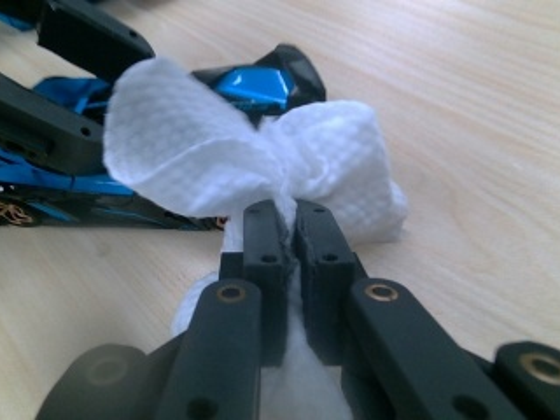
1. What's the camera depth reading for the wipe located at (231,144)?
I'd estimate 8.3 centimetres.
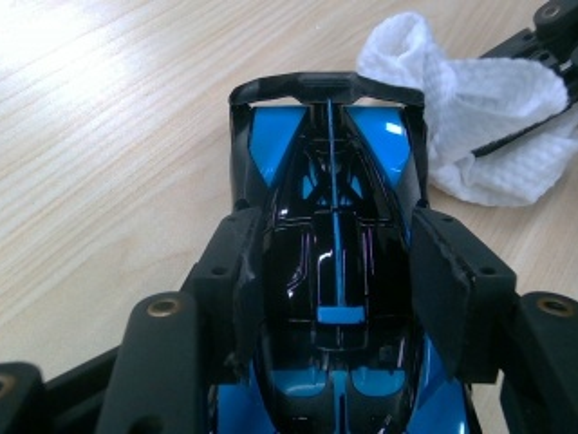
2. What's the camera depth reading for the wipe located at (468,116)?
I'd estimate 12.9 centimetres.
